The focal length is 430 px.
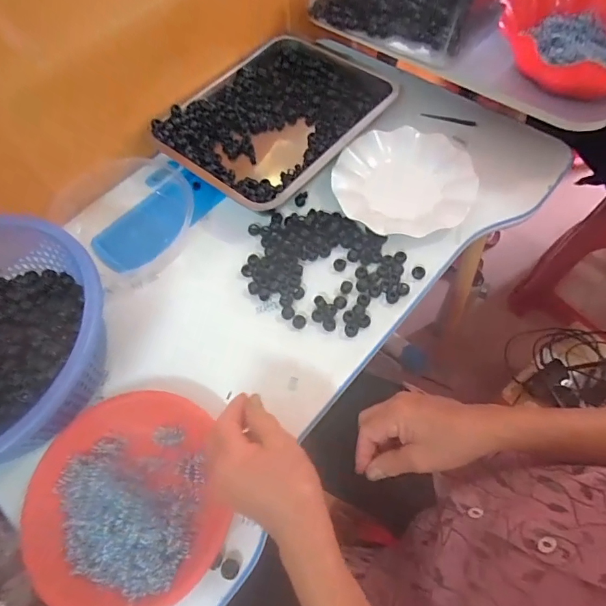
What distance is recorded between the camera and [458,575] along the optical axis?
14.43 inches

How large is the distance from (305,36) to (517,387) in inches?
27.68

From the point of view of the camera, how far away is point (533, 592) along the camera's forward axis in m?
0.291

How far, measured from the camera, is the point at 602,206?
93.0cm

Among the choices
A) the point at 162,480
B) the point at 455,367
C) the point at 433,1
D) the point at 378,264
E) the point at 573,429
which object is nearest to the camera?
the point at 573,429

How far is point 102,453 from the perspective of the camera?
0.438 metres

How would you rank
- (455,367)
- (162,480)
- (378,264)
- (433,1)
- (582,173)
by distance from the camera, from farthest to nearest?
(455,367), (582,173), (433,1), (378,264), (162,480)

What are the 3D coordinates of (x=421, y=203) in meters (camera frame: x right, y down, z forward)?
(0.157, -0.131, 0.570)

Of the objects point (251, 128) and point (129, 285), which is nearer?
point (129, 285)

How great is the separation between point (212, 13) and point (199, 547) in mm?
682

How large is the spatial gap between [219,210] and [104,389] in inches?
10.49

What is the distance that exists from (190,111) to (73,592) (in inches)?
22.96

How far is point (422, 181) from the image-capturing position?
588mm

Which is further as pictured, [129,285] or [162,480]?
[129,285]

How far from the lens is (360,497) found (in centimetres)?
48.9

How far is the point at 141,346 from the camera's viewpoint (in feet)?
1.643

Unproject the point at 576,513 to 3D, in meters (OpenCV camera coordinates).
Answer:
(0.190, 0.147, 0.300)

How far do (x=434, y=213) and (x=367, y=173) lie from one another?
0.112 metres

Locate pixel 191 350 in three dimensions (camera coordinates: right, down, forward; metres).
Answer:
(-0.129, 0.054, 0.498)

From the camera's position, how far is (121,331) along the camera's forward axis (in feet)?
1.681

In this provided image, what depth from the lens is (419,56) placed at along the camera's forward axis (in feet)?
2.046

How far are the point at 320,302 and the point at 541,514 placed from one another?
290mm
